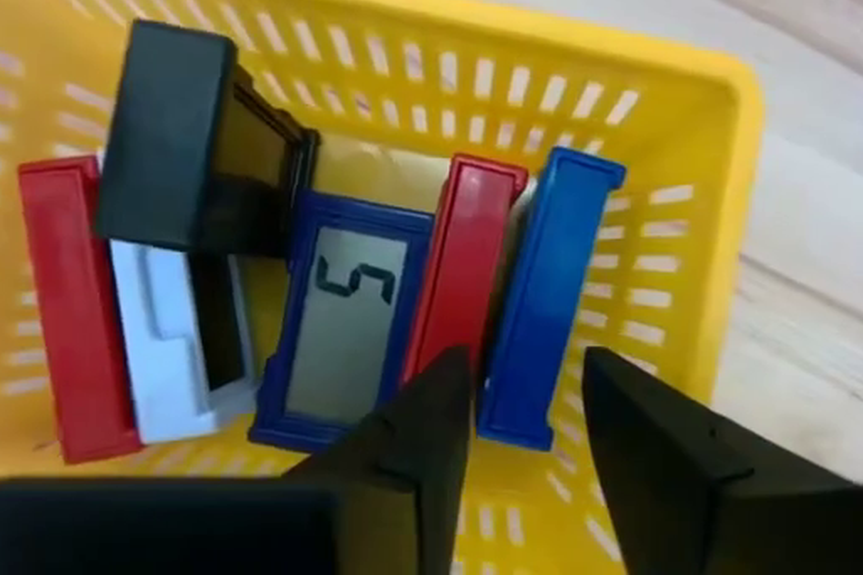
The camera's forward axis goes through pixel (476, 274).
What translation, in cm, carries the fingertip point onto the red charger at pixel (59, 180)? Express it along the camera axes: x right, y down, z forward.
(-9.3, -3.7, -0.2)
